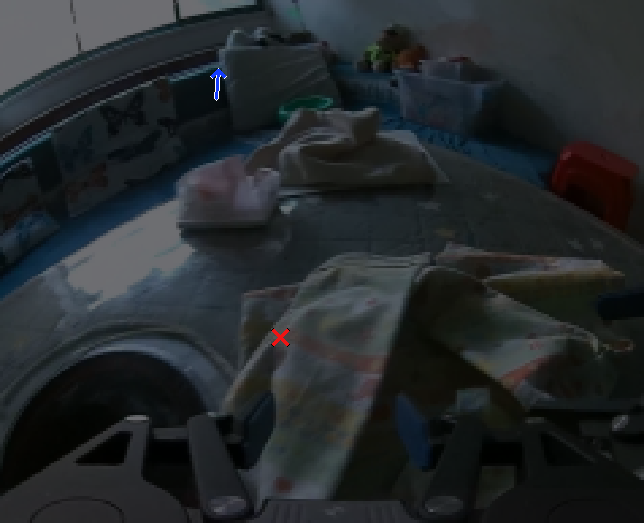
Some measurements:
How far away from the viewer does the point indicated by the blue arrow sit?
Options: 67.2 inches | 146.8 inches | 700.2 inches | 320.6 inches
67.2 inches
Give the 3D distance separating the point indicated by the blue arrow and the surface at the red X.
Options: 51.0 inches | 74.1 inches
74.1 inches
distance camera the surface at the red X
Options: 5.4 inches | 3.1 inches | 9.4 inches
9.4 inches
